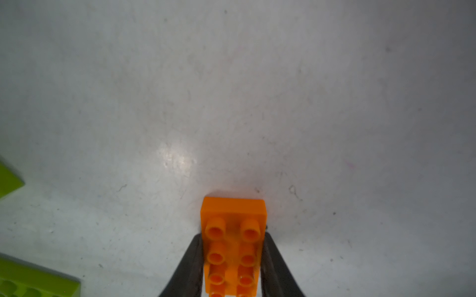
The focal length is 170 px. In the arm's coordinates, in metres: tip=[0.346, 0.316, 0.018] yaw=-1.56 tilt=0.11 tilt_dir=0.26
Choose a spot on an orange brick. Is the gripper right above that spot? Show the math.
Orange brick: pixel (233, 219)
Spot straight below the gripper: (234, 243)
Error right in the picture ≈ 0.000 m
Error up in the picture ≈ 0.024 m
Picture right, in the arm's axes = (cos(yaw), sin(yaw)) = (cos(-1.56), sin(-1.56)) = (0.011, -1.000)
Picture up, in the arm's axes = (-sin(yaw), cos(yaw)) = (1.000, 0.011)
Move = error right × picture right + error up × picture up = 0.000 × (0.011, -1.000) + 0.024 × (1.000, 0.011) = (0.024, 0.000) m
Target = tip + move = (0.346, 0.316) + (0.024, 0.000) = (0.370, 0.316) m
Distance to move = √(0.024² + 0.000²) = 0.024 m
Lined up (within 0.02 m)? 0.024 ≥ 0.02, so no
